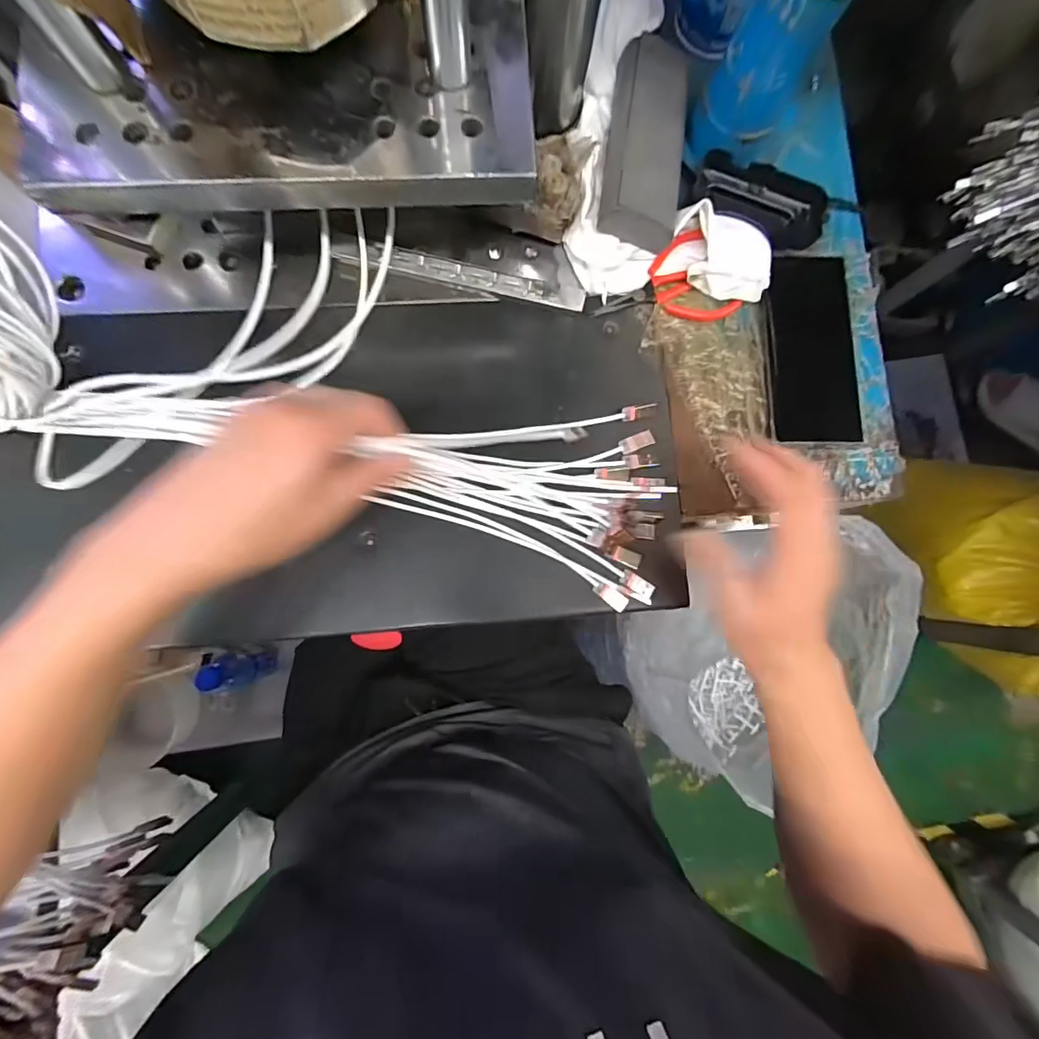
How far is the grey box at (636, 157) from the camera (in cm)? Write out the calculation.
Endpoints: (655, 34), (635, 245)
Physical span ~ 16.7 cm
Span in pixels = sqrt((655 - 635)**2 + (245 - 34)**2) = 212 px
Focal length ~ 490 px
Depth = focal length * physical span / span in pixels = 490 * 16.7 / 212 = 38.6 cm
